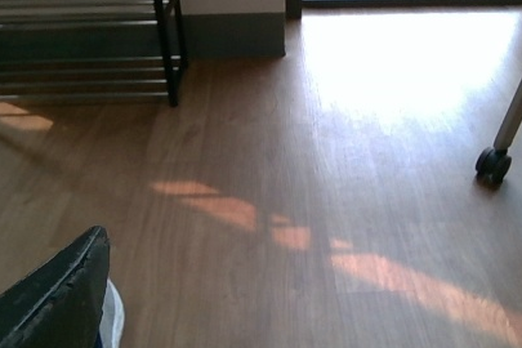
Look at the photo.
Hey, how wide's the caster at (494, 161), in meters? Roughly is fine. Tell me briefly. The width across the caster at (494, 161) works out to 0.05 meters.
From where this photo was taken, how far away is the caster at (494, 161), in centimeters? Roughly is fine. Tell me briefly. The caster at (494, 161) lies at roughly 89 centimeters from the camera.
